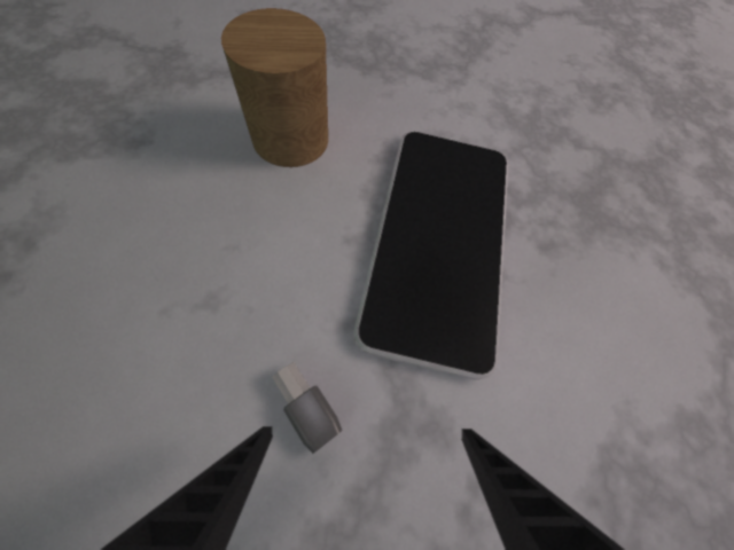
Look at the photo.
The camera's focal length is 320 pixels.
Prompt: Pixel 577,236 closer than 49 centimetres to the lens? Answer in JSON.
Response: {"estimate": true}

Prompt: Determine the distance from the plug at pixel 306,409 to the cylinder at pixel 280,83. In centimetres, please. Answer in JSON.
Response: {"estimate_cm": 15.5}

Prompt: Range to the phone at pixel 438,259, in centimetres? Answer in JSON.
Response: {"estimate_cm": 18.4}

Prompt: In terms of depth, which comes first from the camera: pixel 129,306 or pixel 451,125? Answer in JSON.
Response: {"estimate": "pixel 129,306"}

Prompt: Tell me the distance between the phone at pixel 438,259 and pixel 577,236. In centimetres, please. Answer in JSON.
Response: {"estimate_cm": 10.0}

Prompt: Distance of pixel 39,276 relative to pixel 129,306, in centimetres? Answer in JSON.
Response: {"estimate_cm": 5.1}

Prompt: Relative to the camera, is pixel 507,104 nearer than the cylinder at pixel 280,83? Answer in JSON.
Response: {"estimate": false}

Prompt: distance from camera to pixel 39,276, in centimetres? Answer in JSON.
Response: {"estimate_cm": 16.8}

